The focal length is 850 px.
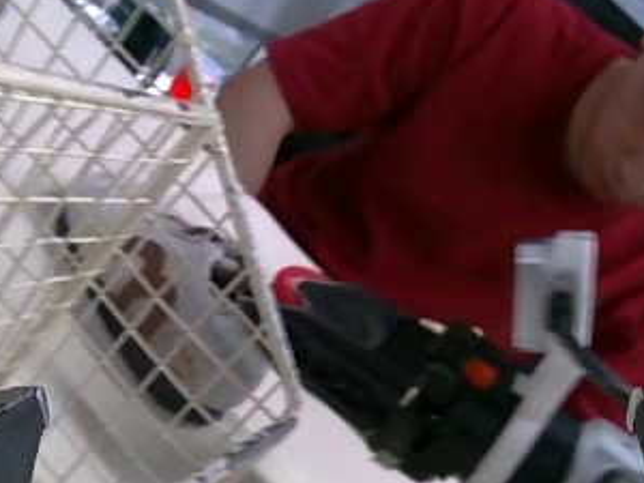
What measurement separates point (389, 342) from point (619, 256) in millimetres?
597

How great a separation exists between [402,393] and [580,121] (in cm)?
59.2

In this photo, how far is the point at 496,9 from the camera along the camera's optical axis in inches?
35.16

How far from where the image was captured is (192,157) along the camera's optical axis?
0.683ft

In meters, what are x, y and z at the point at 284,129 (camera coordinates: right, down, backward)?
(-0.039, -0.114, -0.906)

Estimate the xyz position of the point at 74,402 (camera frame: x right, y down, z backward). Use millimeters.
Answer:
(-94, 61, -312)

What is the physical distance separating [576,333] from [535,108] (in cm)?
59.8

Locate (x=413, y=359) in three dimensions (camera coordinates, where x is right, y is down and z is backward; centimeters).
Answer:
(3.6, 4.7, -33.3)

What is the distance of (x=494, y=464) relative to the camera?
0.31 meters

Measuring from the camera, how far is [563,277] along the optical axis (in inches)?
12.60

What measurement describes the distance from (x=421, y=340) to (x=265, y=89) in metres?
0.60

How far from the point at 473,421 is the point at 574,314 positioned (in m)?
0.05

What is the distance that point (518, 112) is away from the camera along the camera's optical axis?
88.0 cm

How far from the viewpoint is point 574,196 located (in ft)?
2.87

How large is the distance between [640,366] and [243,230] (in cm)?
75.0

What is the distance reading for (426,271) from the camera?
90.4 centimetres

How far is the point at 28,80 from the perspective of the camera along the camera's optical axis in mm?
139

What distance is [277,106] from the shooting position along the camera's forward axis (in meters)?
0.90
